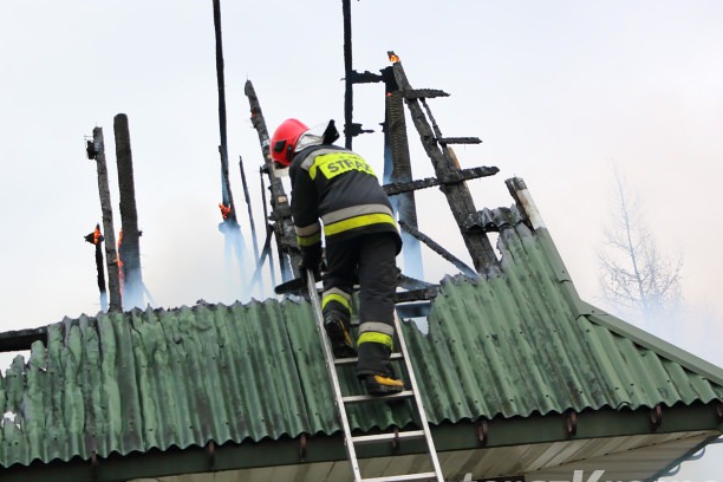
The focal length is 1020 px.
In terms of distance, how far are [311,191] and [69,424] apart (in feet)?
6.76

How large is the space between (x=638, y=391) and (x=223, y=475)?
106 inches

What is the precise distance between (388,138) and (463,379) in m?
7.28

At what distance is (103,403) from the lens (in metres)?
6.22

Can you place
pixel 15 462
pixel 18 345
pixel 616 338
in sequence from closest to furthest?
pixel 15 462 → pixel 616 338 → pixel 18 345

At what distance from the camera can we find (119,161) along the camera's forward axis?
1178cm

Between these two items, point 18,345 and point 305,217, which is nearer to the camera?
point 305,217

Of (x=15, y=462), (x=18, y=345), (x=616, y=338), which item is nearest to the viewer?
(x=15, y=462)

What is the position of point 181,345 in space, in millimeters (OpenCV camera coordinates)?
(-1185, 688, 6706)

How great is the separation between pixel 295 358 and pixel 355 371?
40 cm

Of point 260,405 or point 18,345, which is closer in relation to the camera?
point 260,405

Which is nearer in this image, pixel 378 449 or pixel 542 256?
pixel 378 449

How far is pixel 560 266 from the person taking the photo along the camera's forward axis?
7.58 m

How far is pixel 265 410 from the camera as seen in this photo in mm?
6290

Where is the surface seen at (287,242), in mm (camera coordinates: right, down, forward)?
(-731, 18, 10093)

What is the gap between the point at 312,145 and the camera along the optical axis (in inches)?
267

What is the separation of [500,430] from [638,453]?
4.19 ft

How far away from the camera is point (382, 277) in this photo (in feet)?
20.9

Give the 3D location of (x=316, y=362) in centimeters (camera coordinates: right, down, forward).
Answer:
(-30, 79, 667)

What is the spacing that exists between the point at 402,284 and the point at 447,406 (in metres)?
3.43

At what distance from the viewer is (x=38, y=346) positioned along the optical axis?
6.58 m

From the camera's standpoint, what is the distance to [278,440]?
6113 millimetres

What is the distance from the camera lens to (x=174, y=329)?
682 cm
